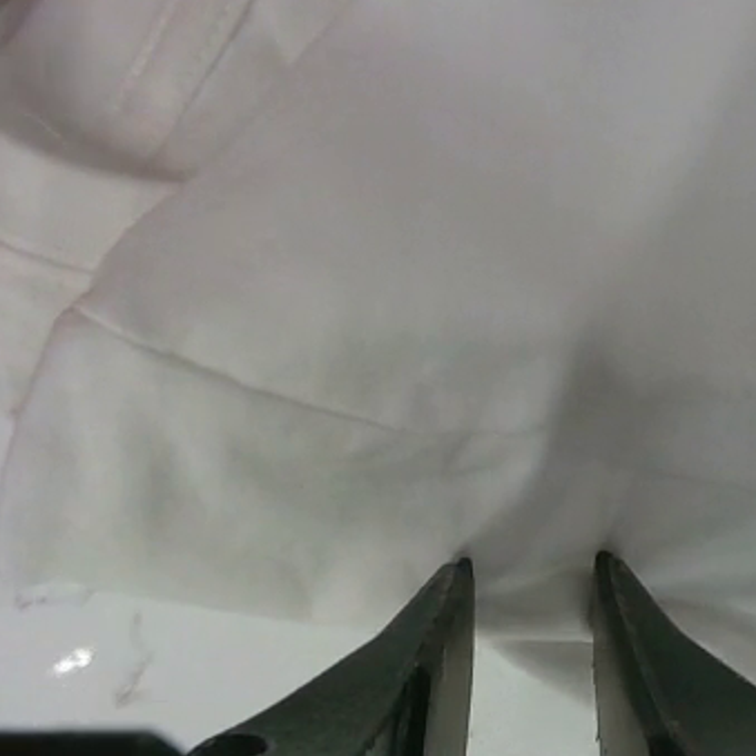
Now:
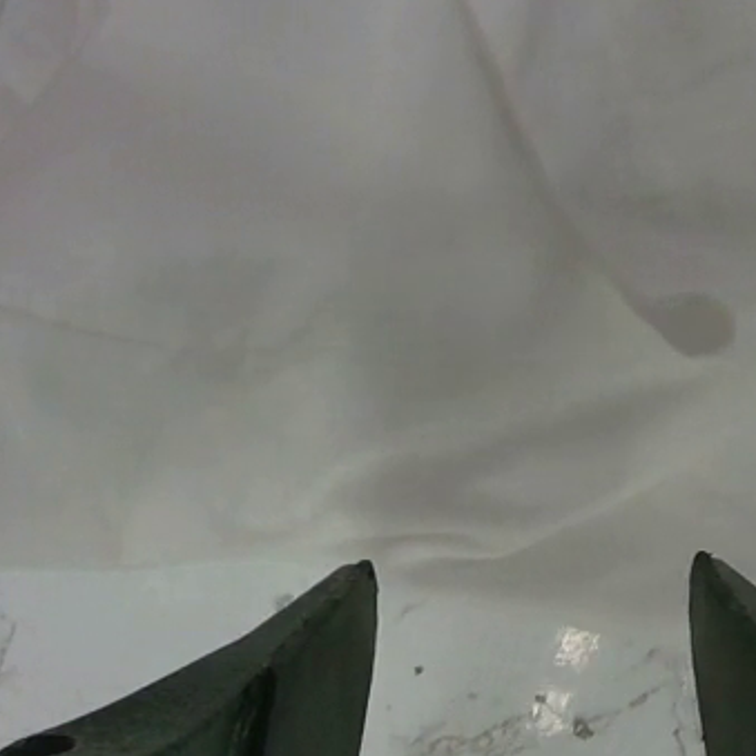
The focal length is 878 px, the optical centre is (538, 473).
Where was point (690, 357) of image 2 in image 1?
out of view
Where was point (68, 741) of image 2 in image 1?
on the gripper
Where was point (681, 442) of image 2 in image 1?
out of view
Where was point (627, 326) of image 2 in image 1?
out of view
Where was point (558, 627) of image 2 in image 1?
out of view
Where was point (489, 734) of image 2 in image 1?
out of view
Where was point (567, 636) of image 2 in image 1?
out of view
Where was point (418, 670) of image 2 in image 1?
out of view
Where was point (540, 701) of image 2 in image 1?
out of view
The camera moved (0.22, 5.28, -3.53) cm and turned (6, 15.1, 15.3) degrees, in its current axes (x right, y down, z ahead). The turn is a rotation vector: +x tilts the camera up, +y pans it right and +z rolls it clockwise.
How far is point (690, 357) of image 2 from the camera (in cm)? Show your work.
Same point in image 1: out of view, so can't triangulate
Depth: about 19.2 cm
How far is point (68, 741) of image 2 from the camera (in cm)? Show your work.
Same point in image 1: it moves with the camera, so can't triangulate
Depth: about 7.6 cm
